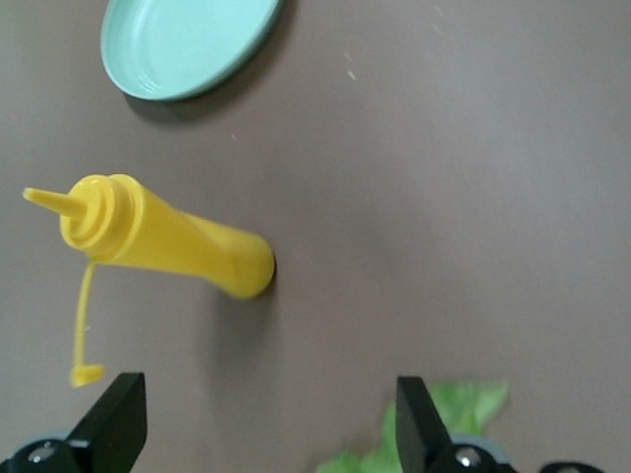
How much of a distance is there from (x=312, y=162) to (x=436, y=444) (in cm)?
27.9

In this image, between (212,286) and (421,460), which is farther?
(212,286)

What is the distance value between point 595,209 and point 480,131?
0.272ft

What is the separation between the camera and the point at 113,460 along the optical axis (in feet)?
0.432

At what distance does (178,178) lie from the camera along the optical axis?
1.407 ft

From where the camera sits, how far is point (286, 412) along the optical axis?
13.33 inches

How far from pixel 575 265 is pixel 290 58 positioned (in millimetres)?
260

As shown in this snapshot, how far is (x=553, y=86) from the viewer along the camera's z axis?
1.040 ft

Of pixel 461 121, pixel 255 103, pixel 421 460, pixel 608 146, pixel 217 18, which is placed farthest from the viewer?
pixel 217 18

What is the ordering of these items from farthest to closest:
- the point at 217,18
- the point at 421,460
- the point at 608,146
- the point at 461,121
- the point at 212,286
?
the point at 217,18, the point at 212,286, the point at 461,121, the point at 608,146, the point at 421,460

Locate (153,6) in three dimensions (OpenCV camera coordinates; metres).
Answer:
(-0.160, -0.228, 0.496)

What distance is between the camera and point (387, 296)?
329 millimetres

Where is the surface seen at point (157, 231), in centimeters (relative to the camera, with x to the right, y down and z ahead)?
(-8.0, -0.3, 26.1)

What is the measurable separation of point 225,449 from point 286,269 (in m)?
0.125

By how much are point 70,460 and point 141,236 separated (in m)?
0.154

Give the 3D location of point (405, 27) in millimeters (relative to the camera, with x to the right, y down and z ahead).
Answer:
(66, -154, 372)

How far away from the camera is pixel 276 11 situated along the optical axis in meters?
0.419

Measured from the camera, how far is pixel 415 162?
343 millimetres

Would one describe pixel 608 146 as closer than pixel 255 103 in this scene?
Yes

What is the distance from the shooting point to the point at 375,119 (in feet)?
1.195

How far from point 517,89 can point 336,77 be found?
0.430ft

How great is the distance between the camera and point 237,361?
0.363 metres

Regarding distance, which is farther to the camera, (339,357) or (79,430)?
(339,357)
